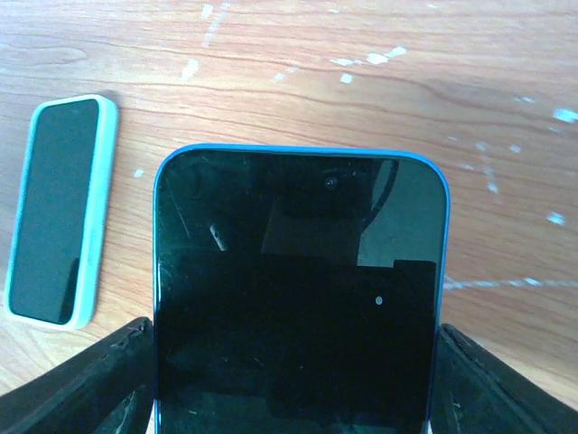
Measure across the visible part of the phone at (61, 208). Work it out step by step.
Physical span ≈ 14.9 cm
Opposite edges: (46, 325), (76, 97)
Span in pixels = √((76 - 46)² + (325 - 97)²) = 230 px
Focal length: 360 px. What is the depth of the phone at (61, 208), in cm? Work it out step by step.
Distance = focal length · physical span / span in pixels = 360 · 14.9 / 230 = 23.3 cm
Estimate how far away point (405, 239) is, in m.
0.084
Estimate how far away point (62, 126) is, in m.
0.238
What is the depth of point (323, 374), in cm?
8.7
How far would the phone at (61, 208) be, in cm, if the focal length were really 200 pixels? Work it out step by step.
Distance = focal length · physical span / span in pixels = 200 · 14.9 / 230 = 13.0 cm
